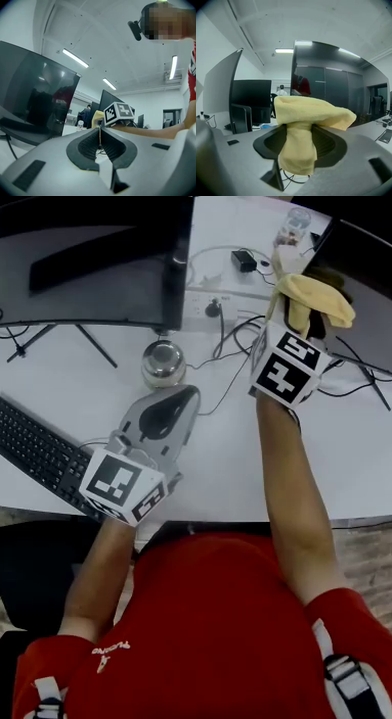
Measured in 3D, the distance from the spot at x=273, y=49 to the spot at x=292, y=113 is 3444 millimeters.
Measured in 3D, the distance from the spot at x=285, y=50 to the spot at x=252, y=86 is 2212 millimeters.
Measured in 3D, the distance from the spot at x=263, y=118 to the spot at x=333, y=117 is 527 millimeters.
